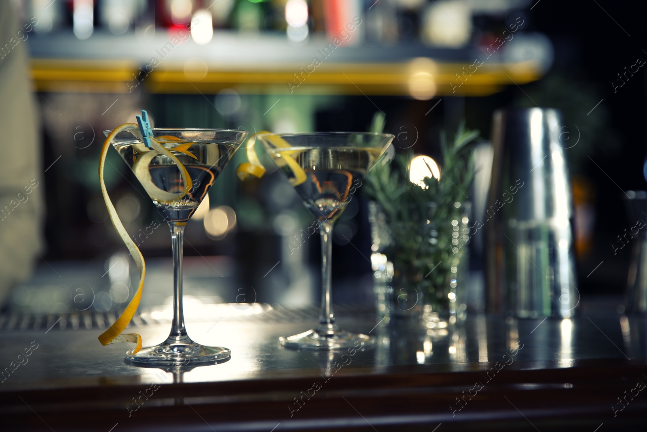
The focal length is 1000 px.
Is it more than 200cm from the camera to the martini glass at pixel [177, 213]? nope
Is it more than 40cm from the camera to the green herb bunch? yep
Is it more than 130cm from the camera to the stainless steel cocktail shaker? nope
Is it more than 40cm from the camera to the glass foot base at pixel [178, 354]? yep
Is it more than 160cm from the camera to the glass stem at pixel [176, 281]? nope
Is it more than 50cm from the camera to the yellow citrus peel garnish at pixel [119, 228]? yep
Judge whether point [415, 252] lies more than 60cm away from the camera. yep
